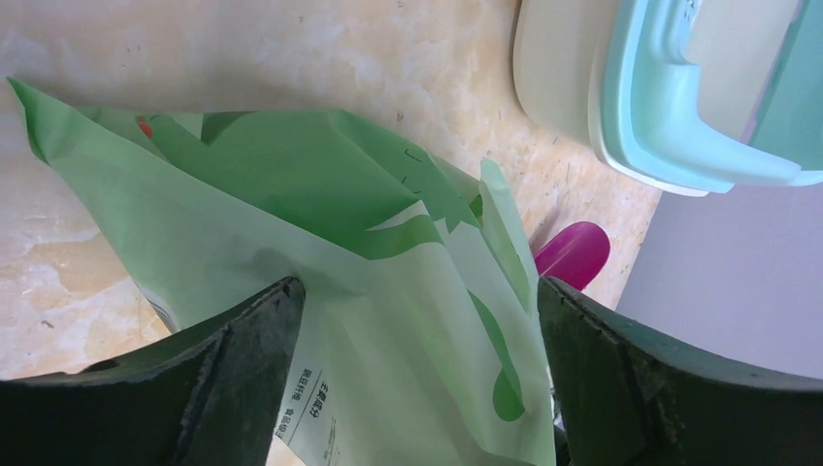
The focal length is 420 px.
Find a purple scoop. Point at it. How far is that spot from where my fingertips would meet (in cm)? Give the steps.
Where the fingertips would meet: pixel (418, 287), depth ≈ 14.9 cm
Purple scoop: pixel (570, 259), depth ≈ 43.8 cm
Ahead = object depth - fingertip depth = 43.8 - 14.9 = 28.9 cm
Right of the fingertips ≈ 15.9 cm
Down from the fingertips ≈ 0.9 cm
Total distance = √(ahead² + right² + down²) = √(28.9² + 15.9² + 0.9²) = 33.0 cm
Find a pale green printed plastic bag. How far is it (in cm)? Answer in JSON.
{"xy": [238, 201], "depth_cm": 14.6}
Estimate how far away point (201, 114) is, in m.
0.184
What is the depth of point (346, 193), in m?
0.164
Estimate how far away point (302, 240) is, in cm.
14.4
